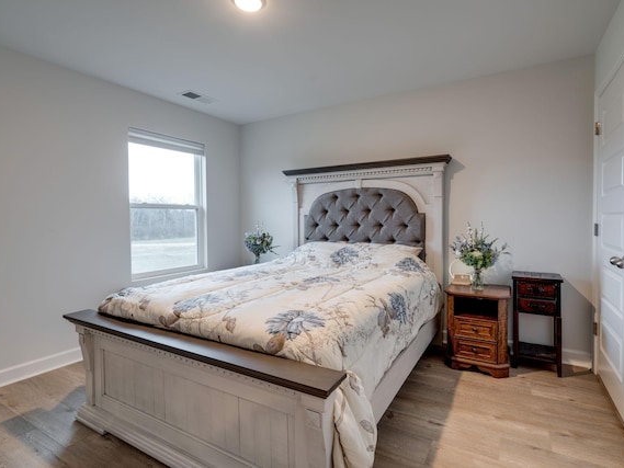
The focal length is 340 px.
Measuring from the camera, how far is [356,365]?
1411mm

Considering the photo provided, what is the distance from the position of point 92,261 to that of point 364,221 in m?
2.50

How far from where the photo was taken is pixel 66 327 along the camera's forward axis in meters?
2.88

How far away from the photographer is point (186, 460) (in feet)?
5.05

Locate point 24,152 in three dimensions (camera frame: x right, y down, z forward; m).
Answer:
(-2.18, -0.62, 2.63)

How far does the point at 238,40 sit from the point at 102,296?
2.48m

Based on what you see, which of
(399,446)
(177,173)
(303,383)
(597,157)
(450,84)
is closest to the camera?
(303,383)

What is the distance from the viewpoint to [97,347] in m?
1.94

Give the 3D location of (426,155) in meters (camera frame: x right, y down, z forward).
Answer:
(1.08, -0.75, 3.16)

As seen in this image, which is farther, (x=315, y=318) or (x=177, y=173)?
(x=177, y=173)

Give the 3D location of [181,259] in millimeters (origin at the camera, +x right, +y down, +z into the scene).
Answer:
(-1470, 283, 3854)

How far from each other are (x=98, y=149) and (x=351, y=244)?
7.98 feet

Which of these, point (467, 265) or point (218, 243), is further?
point (218, 243)

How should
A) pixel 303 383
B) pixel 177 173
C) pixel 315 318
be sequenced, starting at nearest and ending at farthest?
pixel 303 383, pixel 315 318, pixel 177 173

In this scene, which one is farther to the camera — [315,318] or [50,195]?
[50,195]

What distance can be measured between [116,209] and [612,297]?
12.9 ft

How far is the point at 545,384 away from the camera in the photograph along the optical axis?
91.6 inches

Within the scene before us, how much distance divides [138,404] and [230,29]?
2.32 meters

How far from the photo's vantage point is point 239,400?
4.51ft

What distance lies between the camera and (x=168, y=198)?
146 inches

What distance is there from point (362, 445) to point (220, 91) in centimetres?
317

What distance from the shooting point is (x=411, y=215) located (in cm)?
310

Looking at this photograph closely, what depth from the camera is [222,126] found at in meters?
4.19
